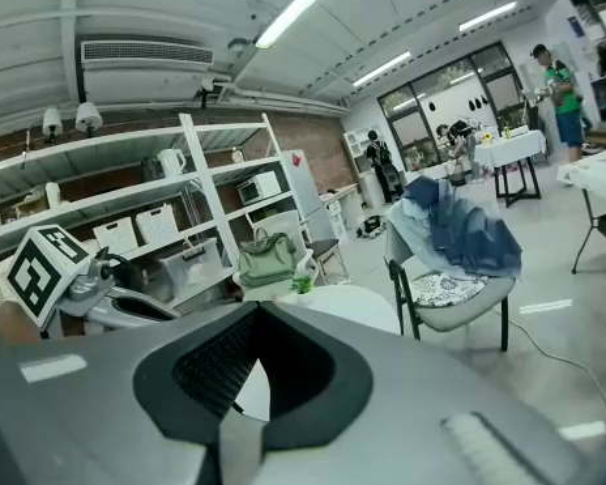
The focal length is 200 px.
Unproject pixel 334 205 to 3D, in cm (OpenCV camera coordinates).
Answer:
(47.9, -52.7, 290.0)

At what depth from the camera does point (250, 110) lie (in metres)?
2.572

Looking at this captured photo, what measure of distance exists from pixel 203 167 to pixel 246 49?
5.623 feet

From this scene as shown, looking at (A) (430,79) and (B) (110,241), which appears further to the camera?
(A) (430,79)

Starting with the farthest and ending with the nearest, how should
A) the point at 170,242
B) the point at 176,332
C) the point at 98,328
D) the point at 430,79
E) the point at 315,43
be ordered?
the point at 430,79
the point at 315,43
the point at 170,242
the point at 98,328
the point at 176,332

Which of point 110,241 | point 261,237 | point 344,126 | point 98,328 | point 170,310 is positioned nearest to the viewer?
point 98,328

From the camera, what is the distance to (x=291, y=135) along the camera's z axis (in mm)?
3229

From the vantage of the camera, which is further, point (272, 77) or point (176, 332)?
point (272, 77)

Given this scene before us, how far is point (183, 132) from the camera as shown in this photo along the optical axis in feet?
4.139

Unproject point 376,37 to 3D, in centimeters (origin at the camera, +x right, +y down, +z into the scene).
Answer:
(133.9, -305.2, 207.2)

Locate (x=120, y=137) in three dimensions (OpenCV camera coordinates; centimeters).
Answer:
(-126.8, -70.1, 89.7)

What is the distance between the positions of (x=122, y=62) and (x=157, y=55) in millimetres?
324

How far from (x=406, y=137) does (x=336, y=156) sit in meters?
1.917

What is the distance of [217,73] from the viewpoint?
1683mm

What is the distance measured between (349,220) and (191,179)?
257.4 cm

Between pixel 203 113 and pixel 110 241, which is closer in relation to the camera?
pixel 110 241

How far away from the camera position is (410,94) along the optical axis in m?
3.692

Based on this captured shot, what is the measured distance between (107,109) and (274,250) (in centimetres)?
220.0

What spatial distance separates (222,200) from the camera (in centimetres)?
213.7

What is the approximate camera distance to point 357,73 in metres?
3.049

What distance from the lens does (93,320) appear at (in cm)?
11.6

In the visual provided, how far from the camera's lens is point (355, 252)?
98.59 inches

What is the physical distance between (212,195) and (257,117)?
2.035m
